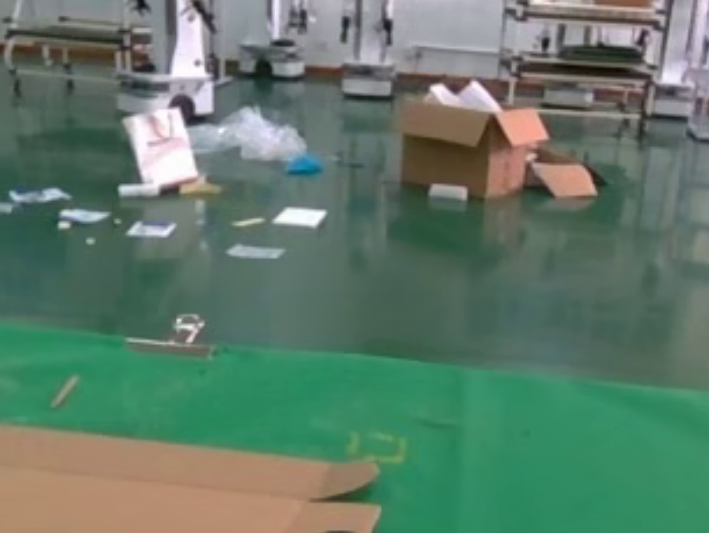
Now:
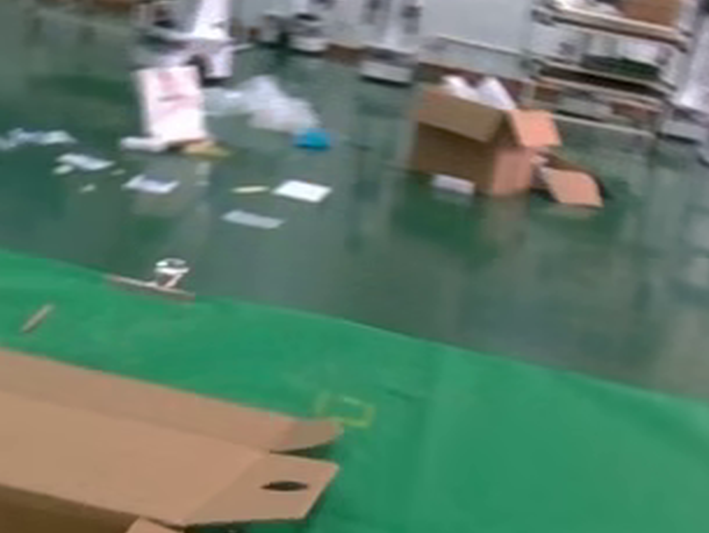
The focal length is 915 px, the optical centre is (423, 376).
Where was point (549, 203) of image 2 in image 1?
[546, 198]
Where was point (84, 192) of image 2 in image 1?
[86, 245]
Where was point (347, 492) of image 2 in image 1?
[392, 532]
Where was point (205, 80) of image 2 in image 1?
[191, 119]
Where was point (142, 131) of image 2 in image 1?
[136, 177]
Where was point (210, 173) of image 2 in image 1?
[207, 210]
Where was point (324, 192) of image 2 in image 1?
[321, 215]
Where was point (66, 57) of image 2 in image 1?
[50, 113]
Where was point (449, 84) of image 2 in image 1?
[432, 93]
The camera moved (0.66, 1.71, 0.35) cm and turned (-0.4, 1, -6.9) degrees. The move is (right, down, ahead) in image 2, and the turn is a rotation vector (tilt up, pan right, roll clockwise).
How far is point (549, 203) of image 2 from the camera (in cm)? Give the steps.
Match in image 1: (546, 198)
Lens distortion: small
With the camera's turn undone = (546, 198) rotated by (0.4, -1, 6.9) degrees = (551, 207)
Shift in y = 207 - 203 = 4 px, too small to triangulate
Depth ≈ 412.2 cm
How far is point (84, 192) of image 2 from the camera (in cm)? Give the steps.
Match in image 1: (86, 245)
Lens distortion: small
With the camera's turn undone = (86, 245) rotated by (0.4, -1, 6.9) degrees = (86, 197)
Shift in y = 197 - 192 = 5 px, too small to triangulate
Depth ≈ 323.0 cm
